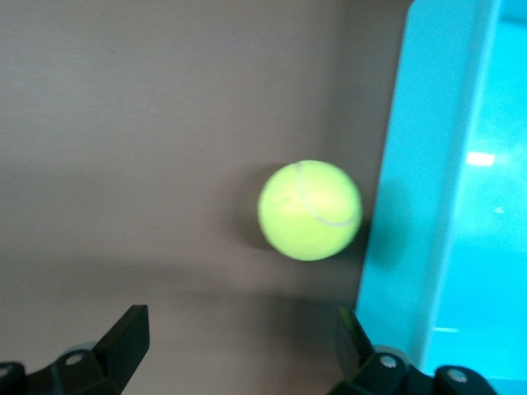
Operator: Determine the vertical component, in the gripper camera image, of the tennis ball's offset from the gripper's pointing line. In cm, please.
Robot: 5.1 cm up
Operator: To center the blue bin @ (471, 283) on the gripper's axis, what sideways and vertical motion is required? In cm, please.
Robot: 18.6 cm right and 2.4 cm down
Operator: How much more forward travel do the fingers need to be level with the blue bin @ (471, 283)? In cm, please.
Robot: 10.0 cm
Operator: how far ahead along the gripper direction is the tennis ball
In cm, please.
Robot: 3.2 cm
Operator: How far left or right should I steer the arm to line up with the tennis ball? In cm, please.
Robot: 3.8 cm right
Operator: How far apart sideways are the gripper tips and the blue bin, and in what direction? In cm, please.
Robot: 18.6 cm right
